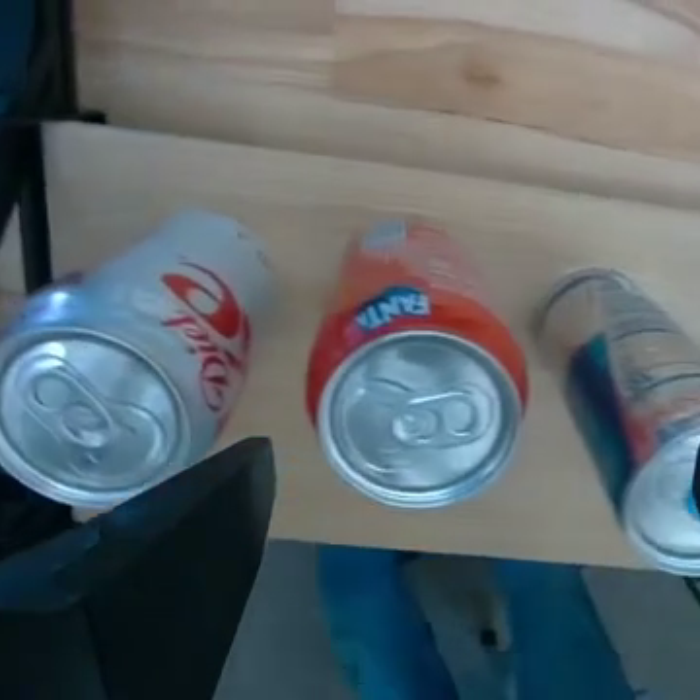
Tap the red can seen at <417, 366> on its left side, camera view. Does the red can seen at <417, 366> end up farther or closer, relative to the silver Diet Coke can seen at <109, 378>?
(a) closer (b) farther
b
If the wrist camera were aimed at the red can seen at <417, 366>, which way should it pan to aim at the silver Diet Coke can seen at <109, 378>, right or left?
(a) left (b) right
a
